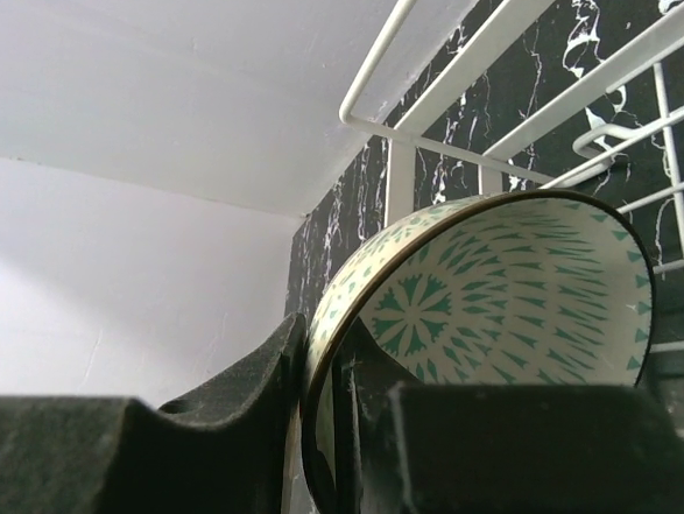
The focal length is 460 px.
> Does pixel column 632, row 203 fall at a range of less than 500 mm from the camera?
Yes
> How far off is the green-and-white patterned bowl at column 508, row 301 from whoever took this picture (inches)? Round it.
7 in
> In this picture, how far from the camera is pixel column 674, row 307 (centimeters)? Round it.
19 cm
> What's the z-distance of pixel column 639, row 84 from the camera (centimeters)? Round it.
22 cm
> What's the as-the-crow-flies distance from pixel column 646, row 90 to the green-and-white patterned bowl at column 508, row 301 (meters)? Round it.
0.13 m
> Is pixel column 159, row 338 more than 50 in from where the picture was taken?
No
